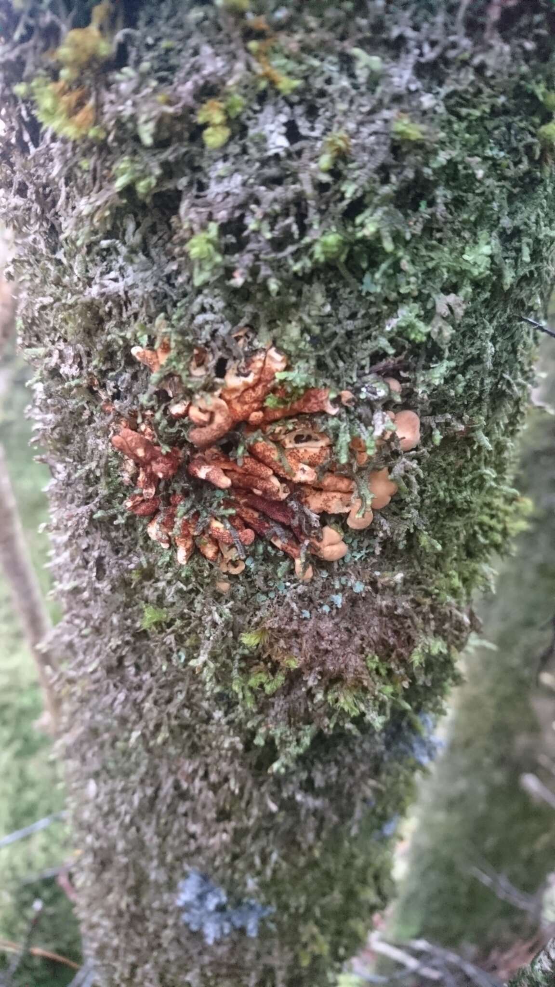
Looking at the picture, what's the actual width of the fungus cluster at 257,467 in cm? 7.3
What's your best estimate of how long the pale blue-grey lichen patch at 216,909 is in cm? 3.0
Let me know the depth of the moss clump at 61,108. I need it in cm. 16.8
